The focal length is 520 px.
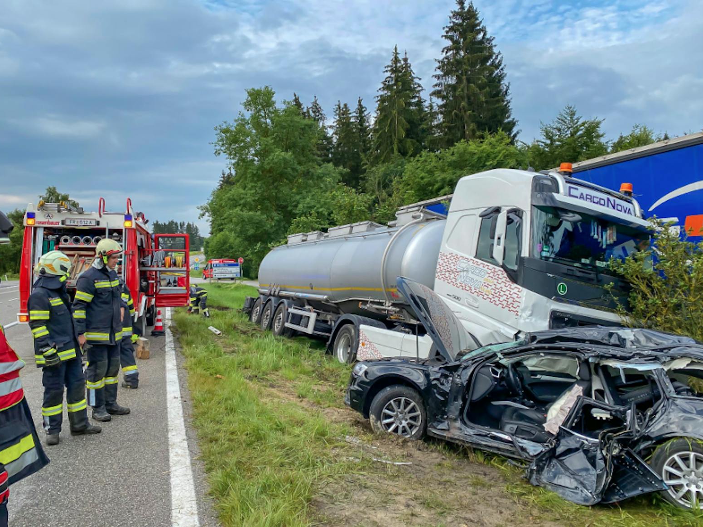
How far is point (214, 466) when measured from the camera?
4.42 m

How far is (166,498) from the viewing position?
3859 mm

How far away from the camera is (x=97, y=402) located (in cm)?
583

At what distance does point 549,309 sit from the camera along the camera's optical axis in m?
6.20

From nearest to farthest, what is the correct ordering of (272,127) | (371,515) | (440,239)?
1. (371,515)
2. (440,239)
3. (272,127)

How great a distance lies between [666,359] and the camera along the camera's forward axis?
3.83 metres

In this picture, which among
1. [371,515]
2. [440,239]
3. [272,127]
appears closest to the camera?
[371,515]

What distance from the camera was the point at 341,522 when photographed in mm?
3469

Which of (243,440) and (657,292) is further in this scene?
(657,292)

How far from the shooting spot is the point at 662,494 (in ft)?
12.0

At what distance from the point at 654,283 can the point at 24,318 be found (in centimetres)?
989

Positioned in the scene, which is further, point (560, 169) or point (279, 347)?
point (279, 347)

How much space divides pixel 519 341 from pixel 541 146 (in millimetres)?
19621

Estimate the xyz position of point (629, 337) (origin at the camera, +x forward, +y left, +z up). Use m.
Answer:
(4.35, -2.30, -0.61)

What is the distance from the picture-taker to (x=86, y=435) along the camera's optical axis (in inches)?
211

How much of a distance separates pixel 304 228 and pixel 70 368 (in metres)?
21.4

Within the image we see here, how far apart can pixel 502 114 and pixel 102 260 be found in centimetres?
3588

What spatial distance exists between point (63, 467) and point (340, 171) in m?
37.0

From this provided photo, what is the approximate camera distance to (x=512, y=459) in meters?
4.52

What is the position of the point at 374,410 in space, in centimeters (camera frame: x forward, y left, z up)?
(540, -24, -151)

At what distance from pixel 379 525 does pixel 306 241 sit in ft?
35.8

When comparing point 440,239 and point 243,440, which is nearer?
point 243,440

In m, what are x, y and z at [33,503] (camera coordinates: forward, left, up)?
(3.82, 2.32, -1.75)
